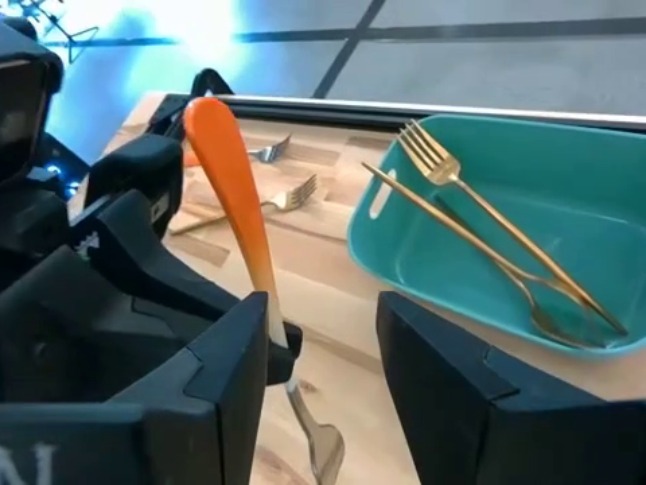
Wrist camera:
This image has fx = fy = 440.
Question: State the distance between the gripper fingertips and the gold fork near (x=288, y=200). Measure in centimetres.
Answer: 39.7 cm

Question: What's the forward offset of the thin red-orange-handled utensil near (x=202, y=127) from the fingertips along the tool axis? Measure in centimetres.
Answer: 1.1 cm

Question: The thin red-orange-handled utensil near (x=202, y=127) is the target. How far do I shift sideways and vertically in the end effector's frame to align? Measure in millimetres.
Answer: left 32 mm, up 44 mm

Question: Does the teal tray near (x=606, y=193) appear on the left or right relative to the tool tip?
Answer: right

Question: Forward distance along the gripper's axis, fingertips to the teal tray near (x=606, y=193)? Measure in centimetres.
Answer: 21.6 cm

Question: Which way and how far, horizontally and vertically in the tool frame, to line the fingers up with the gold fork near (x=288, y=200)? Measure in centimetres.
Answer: left 1.4 cm, down 7.6 cm

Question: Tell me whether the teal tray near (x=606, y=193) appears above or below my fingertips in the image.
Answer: above

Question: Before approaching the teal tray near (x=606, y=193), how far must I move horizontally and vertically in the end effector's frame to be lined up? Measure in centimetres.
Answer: right 22.0 cm, down 2.3 cm

